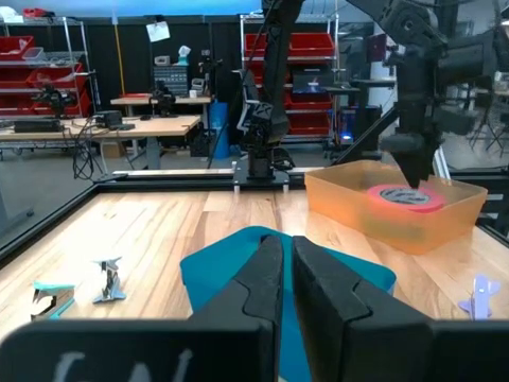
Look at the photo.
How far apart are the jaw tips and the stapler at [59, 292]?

Right now, the stapler at [59, 292] is 395 millimeters from the gripper tips.

